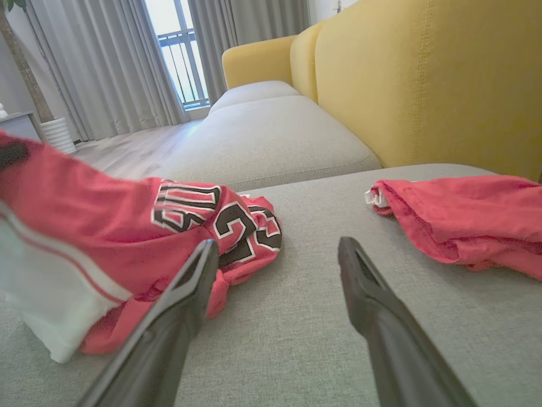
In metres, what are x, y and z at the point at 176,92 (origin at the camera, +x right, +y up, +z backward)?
(-1.140, 1.332, -3.673)

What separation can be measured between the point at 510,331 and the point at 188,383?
220 millimetres

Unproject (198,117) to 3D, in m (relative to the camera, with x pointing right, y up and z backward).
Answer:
(-0.904, 1.064, -3.767)

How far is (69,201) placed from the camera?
0.693 feet

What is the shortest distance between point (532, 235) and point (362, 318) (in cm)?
21.7

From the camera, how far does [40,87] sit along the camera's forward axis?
2.995 m

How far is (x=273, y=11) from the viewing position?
332.1 cm

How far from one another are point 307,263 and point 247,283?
60 millimetres

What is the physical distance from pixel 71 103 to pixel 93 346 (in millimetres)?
4285

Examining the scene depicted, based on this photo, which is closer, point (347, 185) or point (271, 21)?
point (347, 185)

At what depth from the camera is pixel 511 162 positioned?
0.585 m

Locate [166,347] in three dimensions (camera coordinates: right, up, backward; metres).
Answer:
(-0.024, -0.034, -0.067)

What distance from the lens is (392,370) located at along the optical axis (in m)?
0.063

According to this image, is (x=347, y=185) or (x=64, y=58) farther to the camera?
(x=64, y=58)

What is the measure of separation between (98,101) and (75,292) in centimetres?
412.9

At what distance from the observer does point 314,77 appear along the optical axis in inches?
64.16

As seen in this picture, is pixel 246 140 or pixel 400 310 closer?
pixel 400 310

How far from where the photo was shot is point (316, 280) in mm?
254

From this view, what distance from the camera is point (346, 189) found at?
1.373 feet

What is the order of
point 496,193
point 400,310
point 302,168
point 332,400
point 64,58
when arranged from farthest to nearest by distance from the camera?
point 64,58 → point 302,168 → point 496,193 → point 332,400 → point 400,310

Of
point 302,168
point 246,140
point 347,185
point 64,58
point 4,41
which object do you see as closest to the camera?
point 347,185

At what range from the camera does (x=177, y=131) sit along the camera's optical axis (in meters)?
3.246

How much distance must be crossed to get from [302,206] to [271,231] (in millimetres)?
114
